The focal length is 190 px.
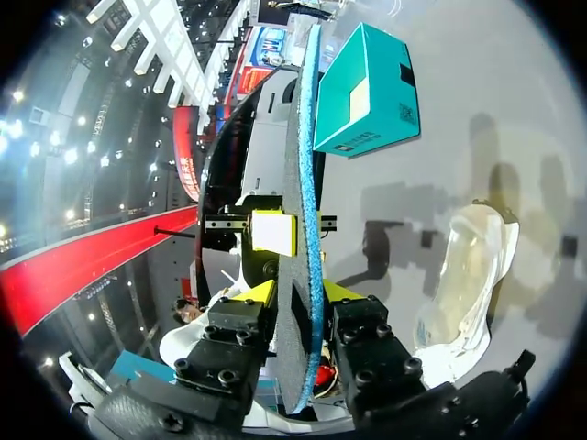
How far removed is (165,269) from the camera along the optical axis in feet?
19.012

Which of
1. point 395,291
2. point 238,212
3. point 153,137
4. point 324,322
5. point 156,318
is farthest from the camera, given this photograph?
point 156,318

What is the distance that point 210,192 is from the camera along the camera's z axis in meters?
2.491

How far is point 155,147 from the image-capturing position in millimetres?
5184

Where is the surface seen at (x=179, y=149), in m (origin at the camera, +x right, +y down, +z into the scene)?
(-4.079, -2.170, 5.707)

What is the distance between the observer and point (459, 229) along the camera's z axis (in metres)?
0.161

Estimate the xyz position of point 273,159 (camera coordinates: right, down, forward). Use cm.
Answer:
(-29.1, -69.0, 252.0)

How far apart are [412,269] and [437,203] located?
0.145m

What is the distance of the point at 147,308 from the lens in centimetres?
513.2

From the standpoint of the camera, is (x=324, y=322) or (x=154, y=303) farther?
(x=154, y=303)

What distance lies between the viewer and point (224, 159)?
2483 millimetres

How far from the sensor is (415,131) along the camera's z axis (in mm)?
334

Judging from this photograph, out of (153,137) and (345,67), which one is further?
(153,137)

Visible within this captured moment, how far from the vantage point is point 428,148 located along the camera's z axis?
1.034ft

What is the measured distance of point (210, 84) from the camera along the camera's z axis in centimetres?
588.4

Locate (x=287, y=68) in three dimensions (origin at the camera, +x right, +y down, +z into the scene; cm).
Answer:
(-12.5, -221.6, 241.3)

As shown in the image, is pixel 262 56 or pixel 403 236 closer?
pixel 403 236

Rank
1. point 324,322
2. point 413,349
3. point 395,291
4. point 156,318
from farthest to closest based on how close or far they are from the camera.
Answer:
1. point 156,318
2. point 395,291
3. point 413,349
4. point 324,322

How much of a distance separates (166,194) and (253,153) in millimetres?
5651

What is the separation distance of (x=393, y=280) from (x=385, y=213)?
17.1 centimetres

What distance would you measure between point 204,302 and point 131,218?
4679 millimetres

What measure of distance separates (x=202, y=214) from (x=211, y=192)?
1.085ft

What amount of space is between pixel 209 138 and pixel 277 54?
4246 mm
